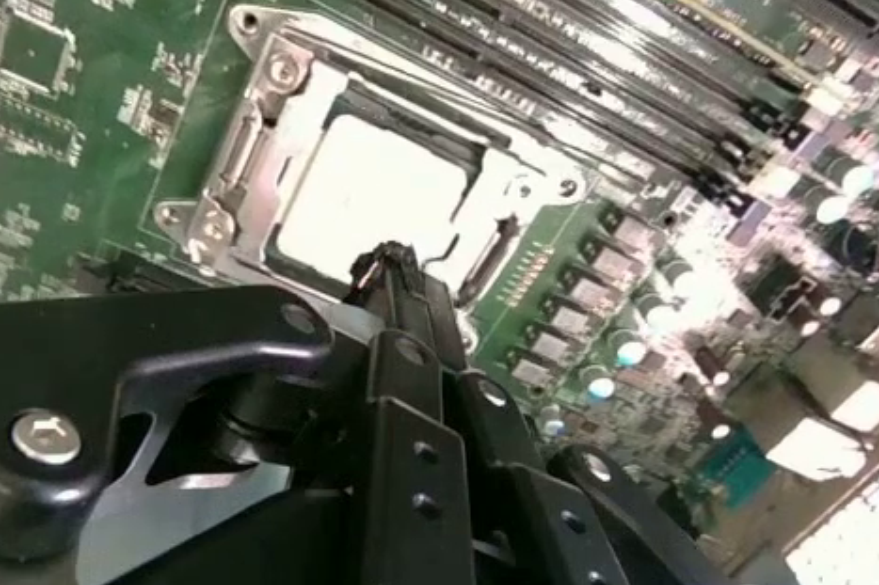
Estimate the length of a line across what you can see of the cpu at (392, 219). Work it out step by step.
True span ~ 4.3 cm
Edge pixels: (305, 177), (445, 246)
Span in the image = sqrt((445 - 305)**2 + (246 - 177)**2) = 156 px
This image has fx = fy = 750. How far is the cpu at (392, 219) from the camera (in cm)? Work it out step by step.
Distance from the camera = focal length * true span / span in the image = 750 * 4.3 / 156 = 20.7 cm
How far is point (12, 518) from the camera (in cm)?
6.9
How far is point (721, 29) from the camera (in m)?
0.181
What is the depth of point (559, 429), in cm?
25.0
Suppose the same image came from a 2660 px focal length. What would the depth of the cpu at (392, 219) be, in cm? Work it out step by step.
Distance from the camera = focal length * true span / span in the image = 2660 * 4.3 / 156 = 73.3 cm
